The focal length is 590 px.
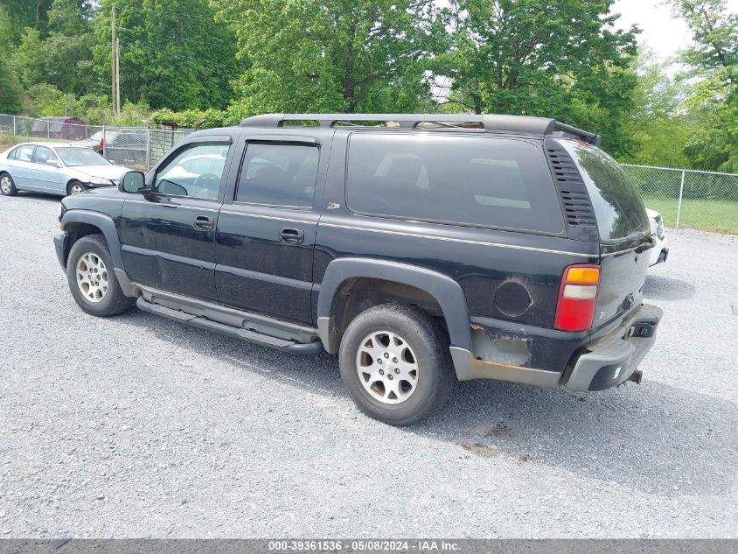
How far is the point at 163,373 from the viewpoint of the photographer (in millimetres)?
4663

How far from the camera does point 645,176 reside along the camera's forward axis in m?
17.0

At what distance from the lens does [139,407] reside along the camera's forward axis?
4.04 meters

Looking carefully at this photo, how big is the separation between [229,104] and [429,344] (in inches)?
2073

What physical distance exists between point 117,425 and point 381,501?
181 centimetres

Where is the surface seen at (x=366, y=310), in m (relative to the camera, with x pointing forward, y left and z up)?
(4.06, 0.02, -0.23)

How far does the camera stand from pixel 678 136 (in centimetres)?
3986

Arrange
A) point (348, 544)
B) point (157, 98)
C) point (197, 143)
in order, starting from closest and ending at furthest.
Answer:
point (348, 544) → point (197, 143) → point (157, 98)

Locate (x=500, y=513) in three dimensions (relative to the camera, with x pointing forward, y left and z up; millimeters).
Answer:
(3051, -676, -1212)

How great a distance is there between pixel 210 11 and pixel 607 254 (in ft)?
176

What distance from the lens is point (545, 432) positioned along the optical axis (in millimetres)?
3989

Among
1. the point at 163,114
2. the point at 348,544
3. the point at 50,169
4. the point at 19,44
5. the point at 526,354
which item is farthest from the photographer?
the point at 19,44

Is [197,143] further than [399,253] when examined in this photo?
Yes

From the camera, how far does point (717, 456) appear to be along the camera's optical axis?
3736 mm

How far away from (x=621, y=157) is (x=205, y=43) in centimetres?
3536

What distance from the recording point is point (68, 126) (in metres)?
33.2

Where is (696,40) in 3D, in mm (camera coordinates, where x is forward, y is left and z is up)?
(33796, -18617, 13422)

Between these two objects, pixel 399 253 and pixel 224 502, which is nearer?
pixel 224 502

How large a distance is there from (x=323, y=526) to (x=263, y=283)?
79.8 inches

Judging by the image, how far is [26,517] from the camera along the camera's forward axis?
9.40ft

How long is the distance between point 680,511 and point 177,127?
28527 millimetres

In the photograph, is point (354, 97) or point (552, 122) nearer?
point (552, 122)

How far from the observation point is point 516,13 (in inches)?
1188
